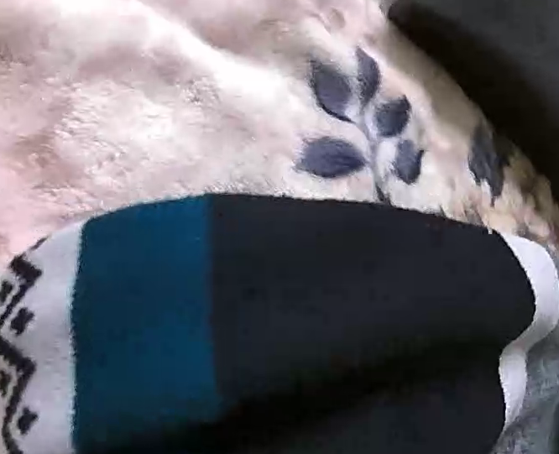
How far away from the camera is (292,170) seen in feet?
0.570

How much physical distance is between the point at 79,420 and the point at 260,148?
11.8cm

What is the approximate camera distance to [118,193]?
139 millimetres

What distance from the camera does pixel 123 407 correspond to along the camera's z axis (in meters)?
0.064

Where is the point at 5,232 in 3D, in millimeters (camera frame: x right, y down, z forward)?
(-70, -2, 120)

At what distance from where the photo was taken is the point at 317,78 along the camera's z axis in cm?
19.1

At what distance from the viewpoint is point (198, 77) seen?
0.530ft

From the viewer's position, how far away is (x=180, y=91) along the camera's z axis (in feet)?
0.516

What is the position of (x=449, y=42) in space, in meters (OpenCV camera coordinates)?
(0.076, -0.090, 0.225)

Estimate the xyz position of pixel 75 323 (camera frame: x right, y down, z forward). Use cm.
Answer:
(-2.9, 1.3, 6.9)

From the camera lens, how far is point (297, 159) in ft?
0.577

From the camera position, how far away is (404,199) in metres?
0.202

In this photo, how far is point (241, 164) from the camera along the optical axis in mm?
163
